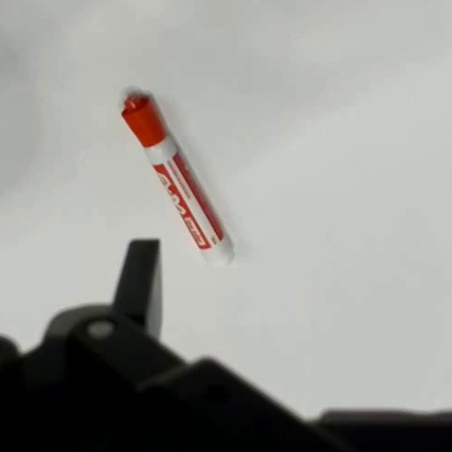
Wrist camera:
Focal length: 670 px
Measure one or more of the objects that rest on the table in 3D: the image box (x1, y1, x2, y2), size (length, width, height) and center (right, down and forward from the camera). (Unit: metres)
red marker: [122, 93, 233, 265], [0.120, 0.019, 0.017], [-0.027, -0.026, 0.399] m

